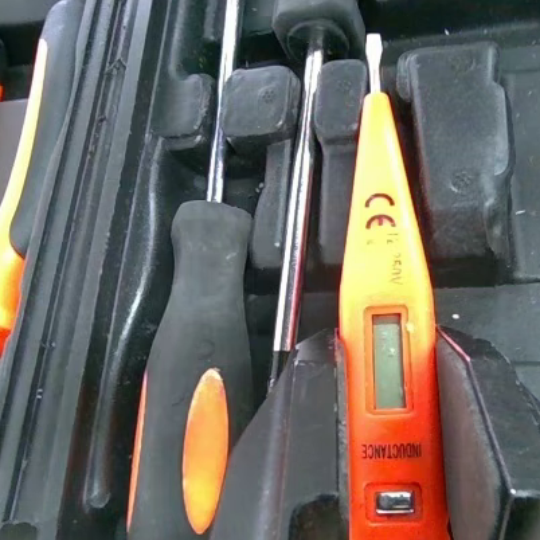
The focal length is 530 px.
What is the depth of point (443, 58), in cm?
11.7
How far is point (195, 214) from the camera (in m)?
0.12
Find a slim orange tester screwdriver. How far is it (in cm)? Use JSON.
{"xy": [387, 344], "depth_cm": 9.2}
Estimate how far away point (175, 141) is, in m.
0.13
